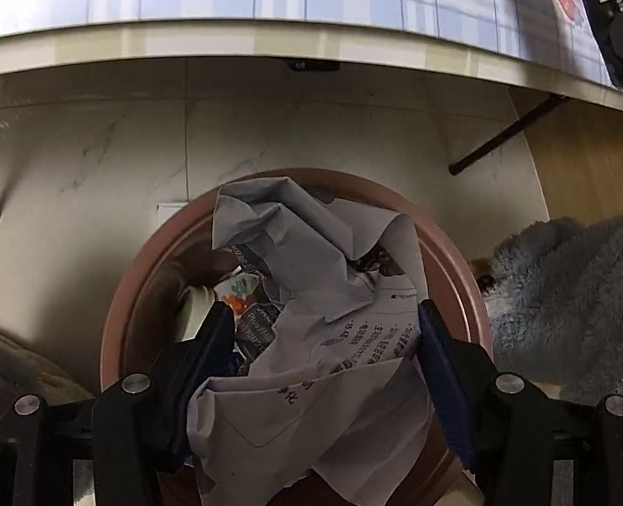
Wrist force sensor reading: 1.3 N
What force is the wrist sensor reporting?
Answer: The wrist sensor is reporting a force of 1.3 N.
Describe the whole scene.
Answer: A gripper with two dark jaws is positioned around a crumpled sheet of printed paper over a round brown bin with other litter inside. The bin stands on a pale tiled floor beside the edge of a surface with a checked covering. Fuzzy grey fabric is visible on the right.
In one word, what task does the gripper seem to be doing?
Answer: Disposal
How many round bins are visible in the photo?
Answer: There is one round bin.
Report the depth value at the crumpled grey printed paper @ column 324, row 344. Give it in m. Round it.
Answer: 0.12 m
